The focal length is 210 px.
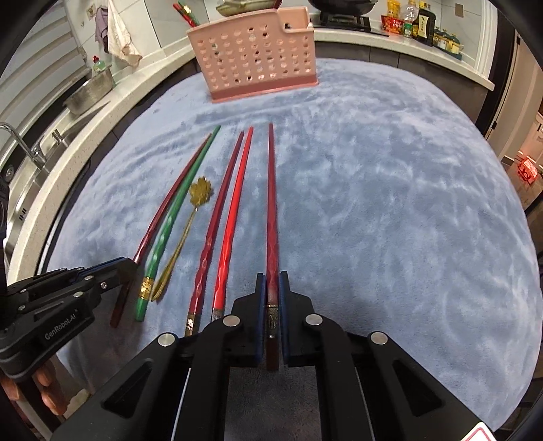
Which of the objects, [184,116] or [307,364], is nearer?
[307,364]

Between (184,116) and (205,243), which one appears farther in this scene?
(184,116)

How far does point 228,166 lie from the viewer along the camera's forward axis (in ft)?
0.673

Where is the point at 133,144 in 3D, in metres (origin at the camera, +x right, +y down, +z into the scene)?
(-0.243, -0.146, 0.285)

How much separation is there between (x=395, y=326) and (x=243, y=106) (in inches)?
12.60

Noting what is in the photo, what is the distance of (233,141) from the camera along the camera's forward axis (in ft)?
0.741

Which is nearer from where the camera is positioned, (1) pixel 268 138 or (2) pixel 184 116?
(1) pixel 268 138

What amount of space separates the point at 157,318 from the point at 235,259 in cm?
8.3

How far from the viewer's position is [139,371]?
45 mm

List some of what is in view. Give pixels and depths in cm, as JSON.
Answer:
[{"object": "holder", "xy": [254, 58], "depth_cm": 23.8}, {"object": "bright red chopstick", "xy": [233, 210], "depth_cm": 17.4}, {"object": "outer chopstick", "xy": [271, 204], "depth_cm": 17.2}]

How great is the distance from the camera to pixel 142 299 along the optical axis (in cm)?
14.6

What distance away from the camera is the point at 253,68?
10.04 inches

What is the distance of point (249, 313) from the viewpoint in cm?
8.3

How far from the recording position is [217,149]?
22.4 cm

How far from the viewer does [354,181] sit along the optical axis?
17.4cm

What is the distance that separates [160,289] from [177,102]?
14.93 inches

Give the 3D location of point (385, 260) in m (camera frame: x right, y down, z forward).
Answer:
(0.080, 0.023, 0.134)

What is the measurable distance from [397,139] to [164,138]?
1.019 feet
